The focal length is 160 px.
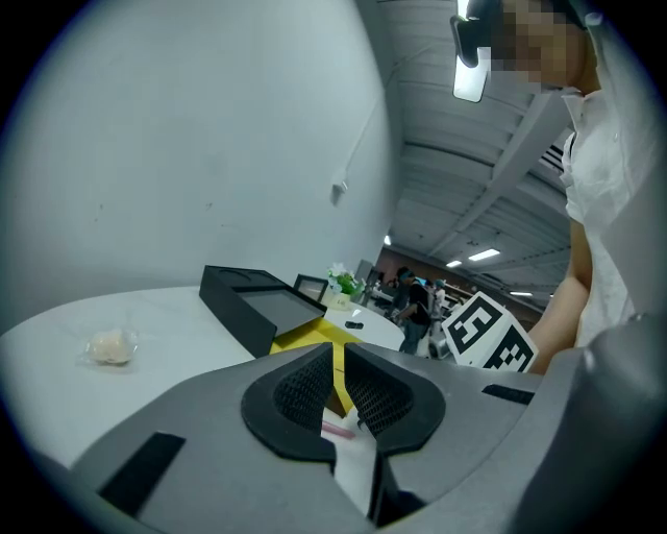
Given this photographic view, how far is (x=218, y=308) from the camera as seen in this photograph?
0.279 meters

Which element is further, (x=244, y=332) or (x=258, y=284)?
(x=258, y=284)

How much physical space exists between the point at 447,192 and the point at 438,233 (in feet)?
5.268

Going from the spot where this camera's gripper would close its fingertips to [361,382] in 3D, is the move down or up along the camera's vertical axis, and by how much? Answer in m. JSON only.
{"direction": "down", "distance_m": 0.018}

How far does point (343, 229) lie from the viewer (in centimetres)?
105.3

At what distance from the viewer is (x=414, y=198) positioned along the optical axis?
2.737 metres

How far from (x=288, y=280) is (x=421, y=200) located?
9.896ft

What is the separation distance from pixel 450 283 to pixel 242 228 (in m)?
4.950

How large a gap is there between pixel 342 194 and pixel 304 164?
0.364 meters

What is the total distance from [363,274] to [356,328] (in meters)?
1.181

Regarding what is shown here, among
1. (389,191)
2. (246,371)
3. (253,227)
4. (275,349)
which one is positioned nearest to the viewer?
(246,371)

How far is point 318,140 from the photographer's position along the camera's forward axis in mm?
536

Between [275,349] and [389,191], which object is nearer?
[275,349]

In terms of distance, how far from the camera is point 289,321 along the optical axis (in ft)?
0.959

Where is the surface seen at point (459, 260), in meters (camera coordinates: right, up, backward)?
(3.317, 0.187, -3.688)

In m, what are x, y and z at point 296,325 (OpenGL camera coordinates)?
(-0.078, -0.113, -0.288)

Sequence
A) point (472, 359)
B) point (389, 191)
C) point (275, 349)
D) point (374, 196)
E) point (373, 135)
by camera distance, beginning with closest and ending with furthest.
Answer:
1. point (472, 359)
2. point (275, 349)
3. point (373, 135)
4. point (374, 196)
5. point (389, 191)

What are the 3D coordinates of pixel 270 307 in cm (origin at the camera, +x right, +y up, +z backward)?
(-14.1, -8.5, -31.5)

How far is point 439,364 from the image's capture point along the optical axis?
6.7 centimetres

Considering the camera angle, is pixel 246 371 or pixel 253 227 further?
pixel 253 227

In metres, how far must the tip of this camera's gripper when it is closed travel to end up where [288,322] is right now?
0.211

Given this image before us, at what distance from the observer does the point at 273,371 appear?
0.065 m

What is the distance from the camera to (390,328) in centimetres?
71.3

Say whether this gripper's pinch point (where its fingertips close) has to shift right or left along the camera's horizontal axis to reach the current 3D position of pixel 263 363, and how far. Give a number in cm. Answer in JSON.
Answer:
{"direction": "left", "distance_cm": 4.7}

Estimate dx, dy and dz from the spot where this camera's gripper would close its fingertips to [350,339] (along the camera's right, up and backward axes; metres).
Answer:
(0.026, -0.130, -0.268)

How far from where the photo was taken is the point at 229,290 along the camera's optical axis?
0.267 m

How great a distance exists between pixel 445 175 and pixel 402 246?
2668mm
